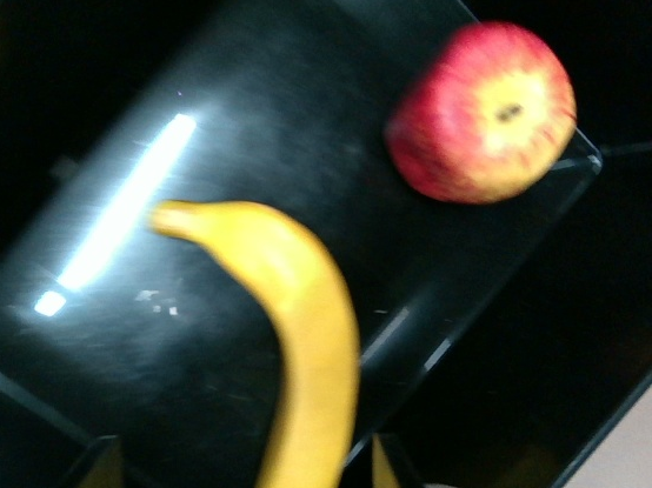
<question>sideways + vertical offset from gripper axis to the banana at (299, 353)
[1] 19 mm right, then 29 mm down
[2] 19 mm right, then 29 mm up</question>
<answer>[2] 19 mm right, then 29 mm up</answer>
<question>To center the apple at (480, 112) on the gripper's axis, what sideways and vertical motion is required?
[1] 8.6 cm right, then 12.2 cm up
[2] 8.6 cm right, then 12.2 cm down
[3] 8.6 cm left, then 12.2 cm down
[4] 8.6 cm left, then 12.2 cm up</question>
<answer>[1] 8.6 cm right, then 12.2 cm up</answer>
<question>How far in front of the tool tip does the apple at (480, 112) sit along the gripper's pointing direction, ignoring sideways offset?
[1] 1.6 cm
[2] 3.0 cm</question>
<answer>[1] 1.6 cm</answer>
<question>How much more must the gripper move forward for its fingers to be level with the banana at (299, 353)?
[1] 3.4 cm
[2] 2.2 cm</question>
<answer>[2] 2.2 cm</answer>
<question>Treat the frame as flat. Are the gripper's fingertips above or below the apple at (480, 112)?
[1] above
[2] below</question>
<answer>[2] below</answer>
